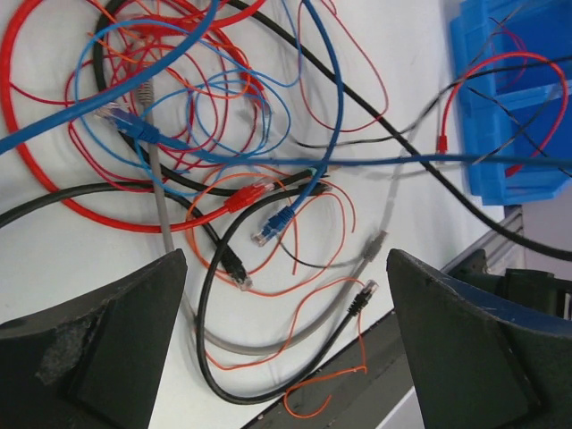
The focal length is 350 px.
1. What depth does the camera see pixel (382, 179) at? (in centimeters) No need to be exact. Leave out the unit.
43
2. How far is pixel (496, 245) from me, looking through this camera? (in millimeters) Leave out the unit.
652
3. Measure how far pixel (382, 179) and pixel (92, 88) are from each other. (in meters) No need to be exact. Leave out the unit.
0.32
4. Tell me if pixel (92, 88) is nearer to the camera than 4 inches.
No.
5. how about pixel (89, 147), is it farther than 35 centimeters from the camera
No.
